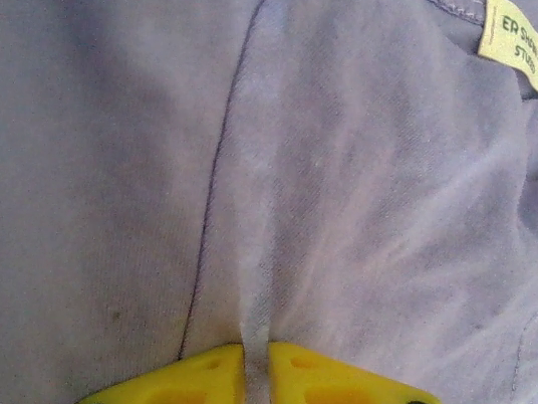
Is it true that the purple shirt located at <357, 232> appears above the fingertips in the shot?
Yes.
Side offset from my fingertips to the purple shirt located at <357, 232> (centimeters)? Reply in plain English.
Measured sideways from the fingers, the position of the purple shirt located at <357, 232> is 2.7 centimetres to the right.
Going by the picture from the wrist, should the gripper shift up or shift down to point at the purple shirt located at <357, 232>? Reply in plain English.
To point straight at the purple shirt located at <357, 232>, the robot's hand shifts in its camera picture up.
